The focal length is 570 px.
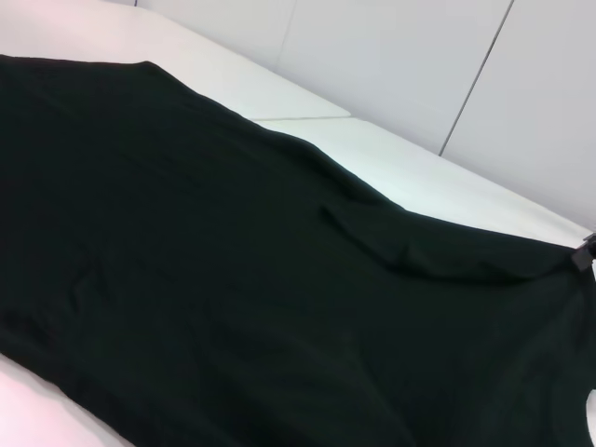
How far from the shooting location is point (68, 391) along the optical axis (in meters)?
0.292

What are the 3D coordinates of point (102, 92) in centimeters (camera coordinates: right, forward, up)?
(-21.9, 66.4, 15.6)

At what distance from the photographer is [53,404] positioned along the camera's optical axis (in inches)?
10.93

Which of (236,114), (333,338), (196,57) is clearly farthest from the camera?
(196,57)

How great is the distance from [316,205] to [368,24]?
573mm

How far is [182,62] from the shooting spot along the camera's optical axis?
94.4 centimetres

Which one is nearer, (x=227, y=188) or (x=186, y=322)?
(x=186, y=322)

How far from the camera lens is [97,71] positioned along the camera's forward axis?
72.5cm

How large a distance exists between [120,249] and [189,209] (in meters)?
0.094

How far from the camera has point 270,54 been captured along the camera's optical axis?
3.724ft

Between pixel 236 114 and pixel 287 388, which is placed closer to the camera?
pixel 287 388

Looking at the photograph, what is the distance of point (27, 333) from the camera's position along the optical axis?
30.8 centimetres

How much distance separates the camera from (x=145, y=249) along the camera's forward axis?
414mm

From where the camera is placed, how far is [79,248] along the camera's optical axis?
390 mm

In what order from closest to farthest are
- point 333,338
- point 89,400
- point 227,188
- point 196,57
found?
1. point 89,400
2. point 333,338
3. point 227,188
4. point 196,57

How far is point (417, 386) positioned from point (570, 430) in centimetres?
11.3

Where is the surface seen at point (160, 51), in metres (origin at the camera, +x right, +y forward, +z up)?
(-0.220, 0.959, 0.294)

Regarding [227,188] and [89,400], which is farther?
[227,188]

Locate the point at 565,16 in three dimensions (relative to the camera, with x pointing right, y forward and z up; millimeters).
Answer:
(409, 853, 314)

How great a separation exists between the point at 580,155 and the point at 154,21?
839 millimetres

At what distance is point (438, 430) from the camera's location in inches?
14.06

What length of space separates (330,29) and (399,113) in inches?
8.09

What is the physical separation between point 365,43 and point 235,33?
0.292 meters
